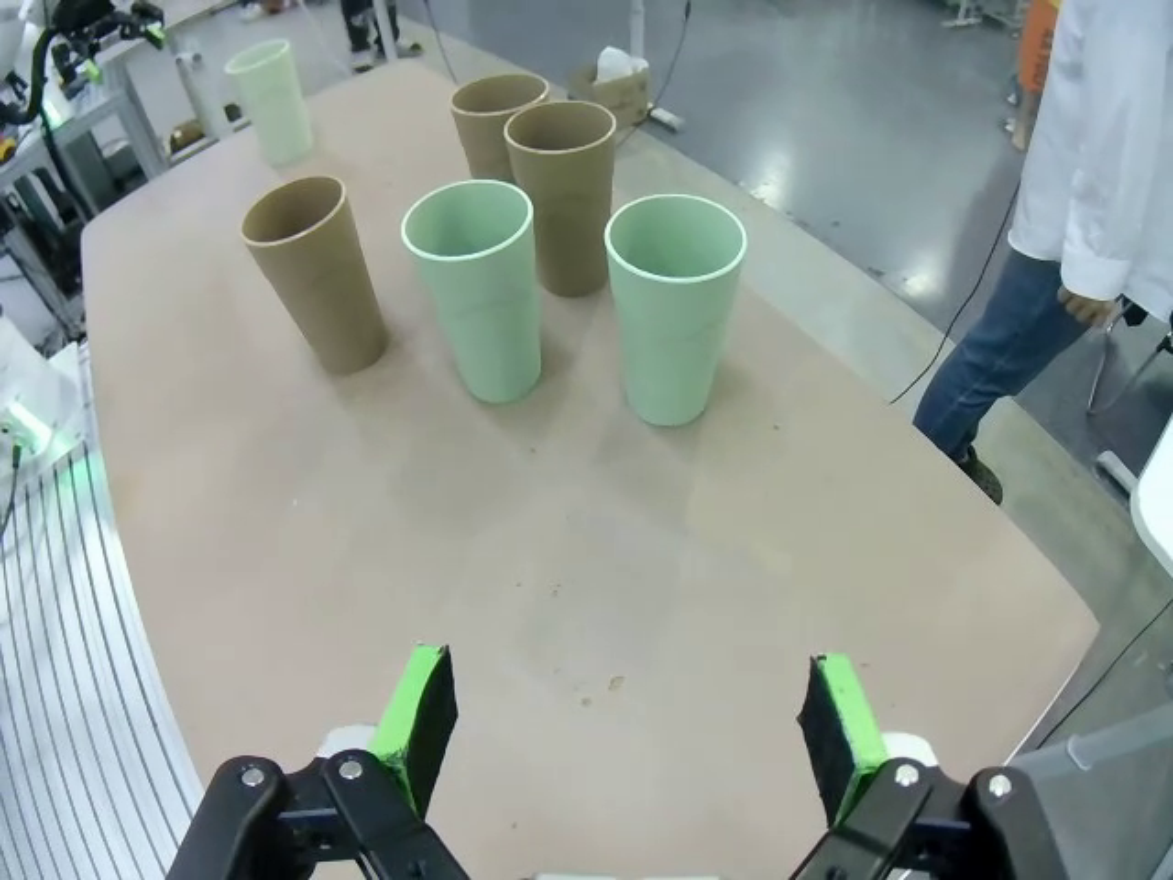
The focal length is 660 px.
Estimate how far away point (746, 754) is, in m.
0.375
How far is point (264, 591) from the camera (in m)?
0.449
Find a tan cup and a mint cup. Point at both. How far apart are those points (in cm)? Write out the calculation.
Tan cup: at (323, 294), depth ≈ 46.7 cm
Mint cup: at (673, 246), depth ≈ 43.9 cm
Gap in the image plane ≈ 26.4 cm
Depth gap = 46.7 - 43.9 = 2.8 cm
Straight-line distance = √(gap in the image plane² + depth gap²) = √(26.4² + 2.8²) = 26.5 cm
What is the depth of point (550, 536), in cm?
46.2
